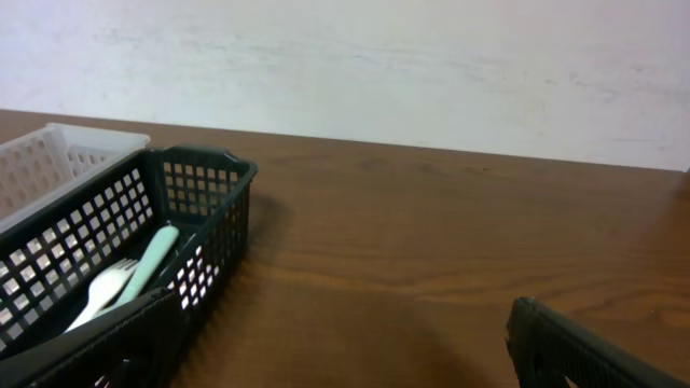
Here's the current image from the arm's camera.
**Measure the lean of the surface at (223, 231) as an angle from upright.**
10°

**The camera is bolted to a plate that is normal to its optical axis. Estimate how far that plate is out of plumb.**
32°

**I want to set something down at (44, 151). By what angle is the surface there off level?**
82°

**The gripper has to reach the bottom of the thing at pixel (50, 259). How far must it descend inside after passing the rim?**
3.3in

